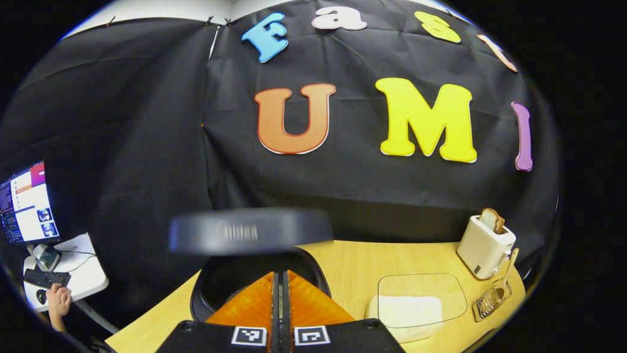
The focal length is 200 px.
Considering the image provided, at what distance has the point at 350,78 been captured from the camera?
1.816ft

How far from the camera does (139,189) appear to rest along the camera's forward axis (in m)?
0.512

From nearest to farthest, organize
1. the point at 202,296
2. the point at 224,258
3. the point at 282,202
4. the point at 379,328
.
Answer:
the point at 379,328 < the point at 202,296 < the point at 224,258 < the point at 282,202

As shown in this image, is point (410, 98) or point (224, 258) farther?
point (410, 98)

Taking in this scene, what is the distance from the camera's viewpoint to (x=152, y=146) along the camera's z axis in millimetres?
546

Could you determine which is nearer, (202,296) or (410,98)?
(202,296)

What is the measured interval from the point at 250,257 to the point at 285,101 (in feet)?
1.894

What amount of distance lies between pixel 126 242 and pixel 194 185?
0.434 metres

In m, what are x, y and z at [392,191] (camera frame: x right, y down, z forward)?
(0.246, 0.047, 0.559)

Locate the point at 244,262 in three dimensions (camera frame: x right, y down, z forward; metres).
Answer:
(-0.123, 0.178, 0.301)

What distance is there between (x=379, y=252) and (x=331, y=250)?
158mm

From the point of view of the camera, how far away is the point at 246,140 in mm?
677

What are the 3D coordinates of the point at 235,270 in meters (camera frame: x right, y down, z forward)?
(-0.138, 0.193, 0.288)

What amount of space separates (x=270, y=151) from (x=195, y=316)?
1.946ft

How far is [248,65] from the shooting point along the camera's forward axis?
2.205 ft

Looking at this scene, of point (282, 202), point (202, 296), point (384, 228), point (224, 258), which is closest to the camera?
point (202, 296)

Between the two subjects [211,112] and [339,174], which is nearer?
[339,174]

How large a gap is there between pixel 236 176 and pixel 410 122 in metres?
0.669

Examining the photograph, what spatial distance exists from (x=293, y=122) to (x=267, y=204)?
359 mm

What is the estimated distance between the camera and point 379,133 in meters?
0.551

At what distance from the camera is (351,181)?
23.23 inches

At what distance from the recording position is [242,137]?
2.230 ft

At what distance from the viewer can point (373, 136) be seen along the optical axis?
55.9 centimetres
